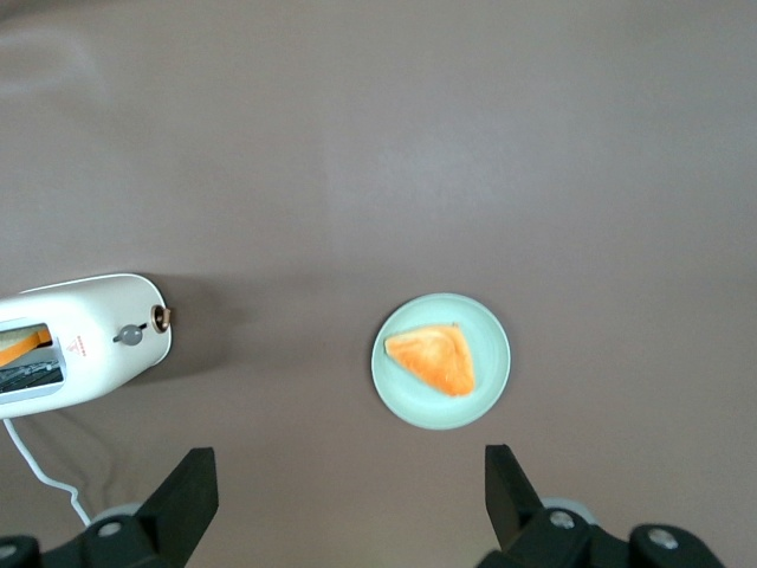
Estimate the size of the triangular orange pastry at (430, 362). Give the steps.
Actual span ≈ 9.8 cm
Edge pixels: (404, 368), (471, 355)
Span in the image = √((471 - 404)² + (368 - 355)²) = 68 px
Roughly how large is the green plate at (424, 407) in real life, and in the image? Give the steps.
Actual span ≈ 20.2 cm
Edge pixels: (371, 361), (510, 361)
Span in the image = 510 - 371 = 139 px
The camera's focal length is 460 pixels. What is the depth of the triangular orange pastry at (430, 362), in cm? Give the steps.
Distance = focal length × actual span / span in the image = 460 × 9.8 / 68 = 66.3 cm
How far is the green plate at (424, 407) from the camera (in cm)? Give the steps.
Distance = focal length × actual span / span in the image = 460 × 20.2 / 139 = 66.8 cm
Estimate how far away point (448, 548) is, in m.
0.72
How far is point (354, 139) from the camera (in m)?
0.62
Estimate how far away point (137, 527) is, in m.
0.10
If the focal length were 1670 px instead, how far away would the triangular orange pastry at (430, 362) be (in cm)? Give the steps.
Distance = focal length × actual span / span in the image = 1670 × 9.8 / 68 = 240.7 cm
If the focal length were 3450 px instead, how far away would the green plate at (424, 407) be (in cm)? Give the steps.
Distance = focal length × actual span / span in the image = 3450 × 20.2 / 139 = 501.4 cm
